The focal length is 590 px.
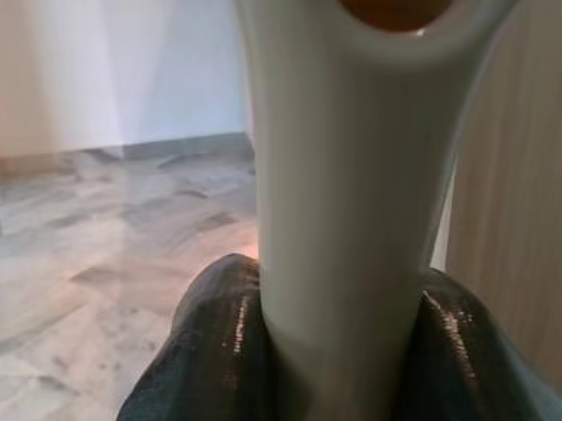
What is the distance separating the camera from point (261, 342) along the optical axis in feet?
0.238

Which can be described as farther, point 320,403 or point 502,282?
point 502,282

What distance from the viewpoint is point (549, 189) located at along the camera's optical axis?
2.701 ft

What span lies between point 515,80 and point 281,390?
0.773 metres

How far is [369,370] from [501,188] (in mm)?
792

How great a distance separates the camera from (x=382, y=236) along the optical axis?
0.062 m

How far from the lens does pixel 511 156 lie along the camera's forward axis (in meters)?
0.794

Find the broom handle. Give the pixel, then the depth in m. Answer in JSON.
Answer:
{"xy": [344, 231], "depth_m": 0.060}

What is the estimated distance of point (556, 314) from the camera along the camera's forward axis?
90.9 cm

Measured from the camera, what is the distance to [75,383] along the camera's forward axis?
120.9 cm

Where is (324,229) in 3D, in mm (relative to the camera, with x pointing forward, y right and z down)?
(61, 4, 2)

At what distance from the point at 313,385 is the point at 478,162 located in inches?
30.01

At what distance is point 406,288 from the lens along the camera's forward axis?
69mm

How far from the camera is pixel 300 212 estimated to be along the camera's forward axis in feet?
0.203

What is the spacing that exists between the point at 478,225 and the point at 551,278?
0.169 meters

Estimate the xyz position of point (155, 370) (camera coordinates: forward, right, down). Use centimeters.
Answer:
(7.0, -1.5, 2.0)
